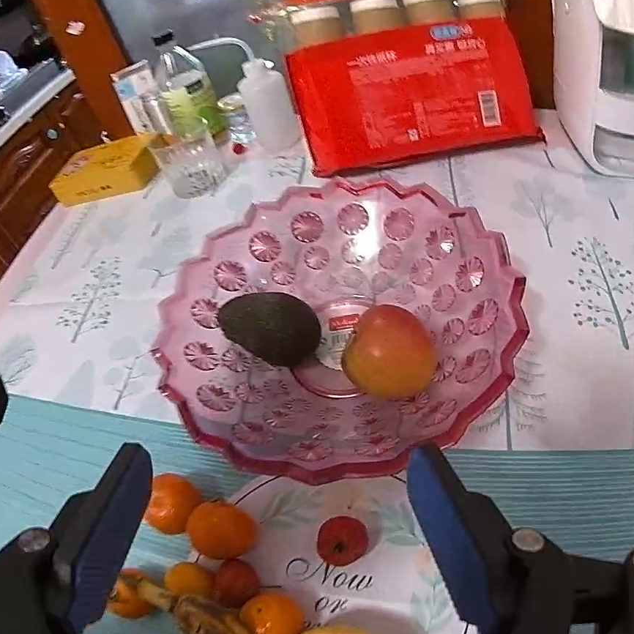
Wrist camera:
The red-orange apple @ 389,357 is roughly 6 centimeters across.
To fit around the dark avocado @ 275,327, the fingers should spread 5 centimeters.
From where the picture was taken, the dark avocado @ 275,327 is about 34 centimeters away.
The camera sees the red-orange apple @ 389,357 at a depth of 29 centimeters.
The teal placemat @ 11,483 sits 38 centimeters from the camera.
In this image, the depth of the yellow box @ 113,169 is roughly 61 centimeters.
